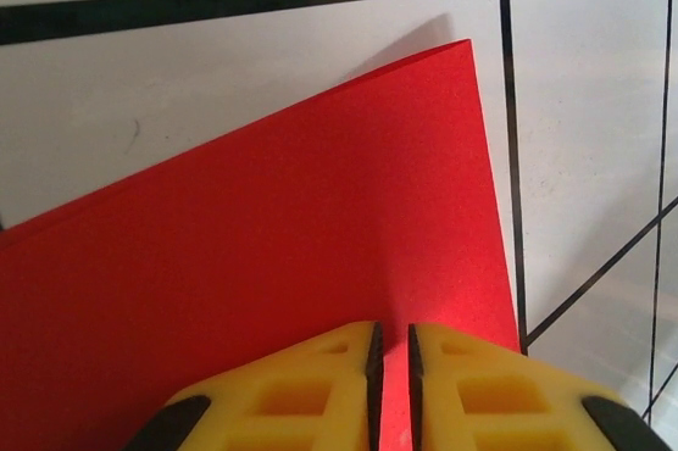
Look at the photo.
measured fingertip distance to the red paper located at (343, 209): 1 inch
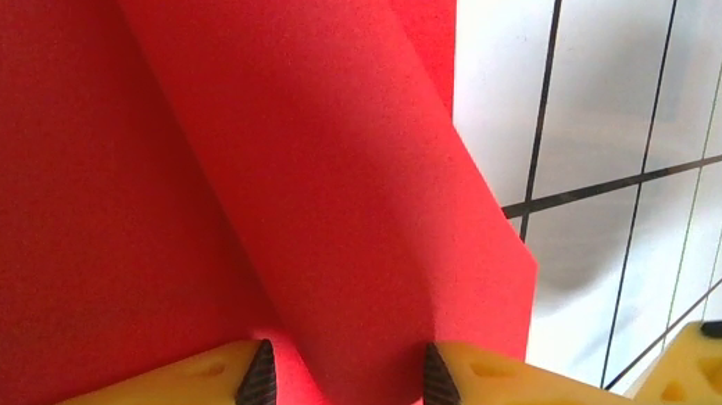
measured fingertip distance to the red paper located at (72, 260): 2 inches
